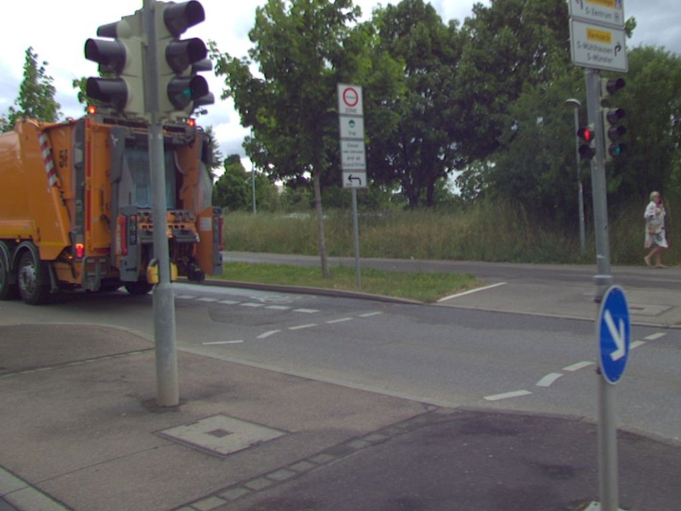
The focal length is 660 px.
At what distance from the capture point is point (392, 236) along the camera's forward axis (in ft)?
70.7

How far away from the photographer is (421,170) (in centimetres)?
2655

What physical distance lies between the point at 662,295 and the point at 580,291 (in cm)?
141

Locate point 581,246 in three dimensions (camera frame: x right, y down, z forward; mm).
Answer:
(6108, -219, 16469)

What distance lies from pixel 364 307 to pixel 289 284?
3.32m

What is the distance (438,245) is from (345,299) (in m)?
7.30

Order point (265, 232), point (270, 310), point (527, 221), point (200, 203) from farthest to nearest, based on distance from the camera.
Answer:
point (265, 232) > point (527, 221) > point (200, 203) > point (270, 310)

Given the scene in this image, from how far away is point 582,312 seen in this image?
9612 millimetres

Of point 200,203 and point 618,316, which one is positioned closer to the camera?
point 618,316

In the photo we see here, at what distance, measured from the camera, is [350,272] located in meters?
16.4

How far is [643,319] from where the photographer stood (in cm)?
881

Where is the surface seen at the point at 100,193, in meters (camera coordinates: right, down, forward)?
(-3.97, -1.00, 11.25)

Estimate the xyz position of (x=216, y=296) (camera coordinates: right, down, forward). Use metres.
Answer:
(-2.45, 0.79, 13.56)

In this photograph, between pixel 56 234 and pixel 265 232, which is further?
pixel 265 232

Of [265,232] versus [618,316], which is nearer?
[618,316]

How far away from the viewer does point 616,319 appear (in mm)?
8982

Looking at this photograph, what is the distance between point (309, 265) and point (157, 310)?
8471mm

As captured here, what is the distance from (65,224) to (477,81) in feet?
48.2

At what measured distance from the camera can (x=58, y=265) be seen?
38.5 feet

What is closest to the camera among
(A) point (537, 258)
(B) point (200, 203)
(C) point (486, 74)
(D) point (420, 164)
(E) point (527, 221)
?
(B) point (200, 203)

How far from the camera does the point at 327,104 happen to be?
14.1 metres

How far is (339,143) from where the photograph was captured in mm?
14986

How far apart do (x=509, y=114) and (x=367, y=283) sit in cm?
1015
